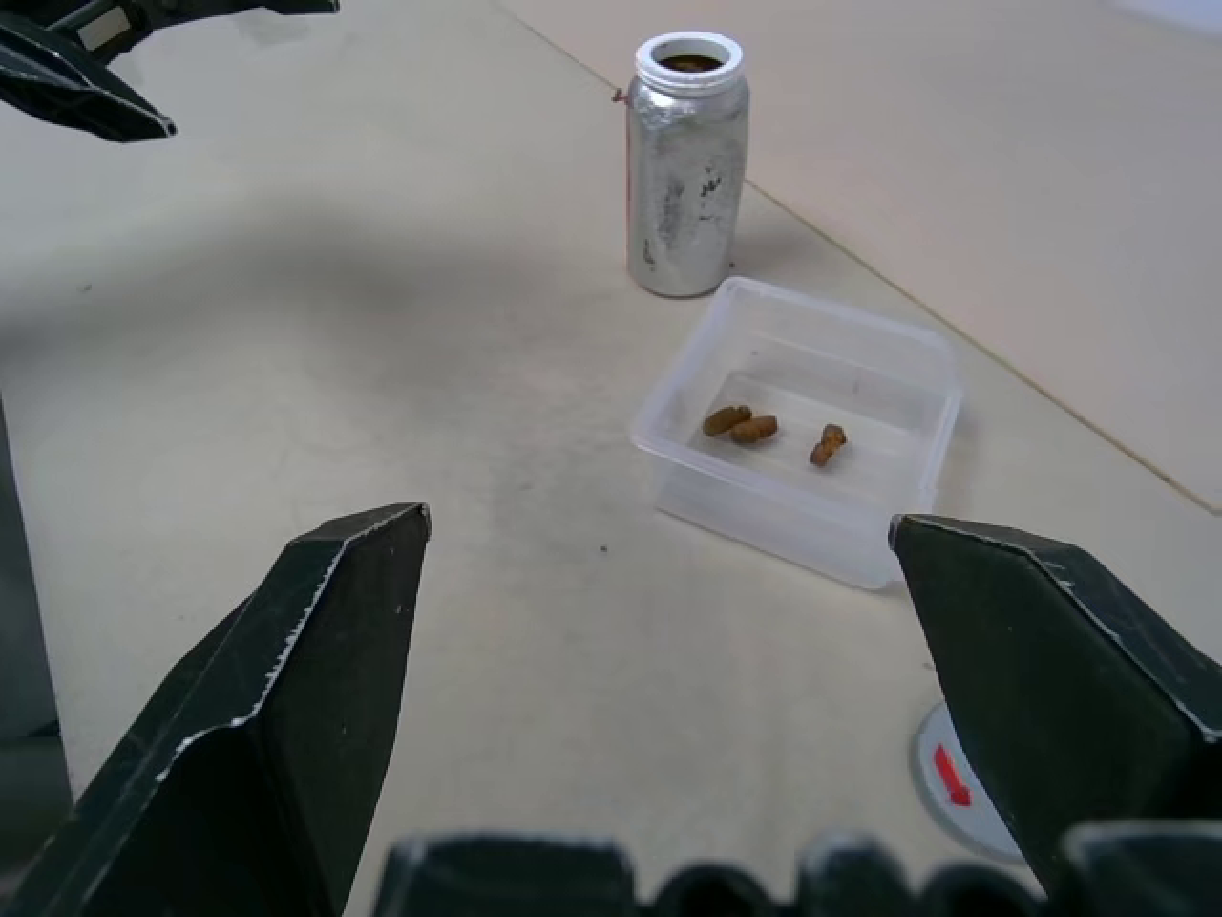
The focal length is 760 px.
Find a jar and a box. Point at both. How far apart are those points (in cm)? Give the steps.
Jar: pixel (684, 165), depth ≈ 32.7 cm
Box: pixel (806, 423), depth ≈ 32.0 cm
Offset in the image plane ≈ 12.4 cm
Depth offset = 32.7 − 32.0 = 0.7 cm
Distance = √(offset in the image plane² + depth offset²) = √(12.4² + 0.7²) = 12.4 cm
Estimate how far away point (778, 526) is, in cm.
29.1
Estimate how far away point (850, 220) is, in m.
0.416
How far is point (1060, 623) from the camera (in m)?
0.070
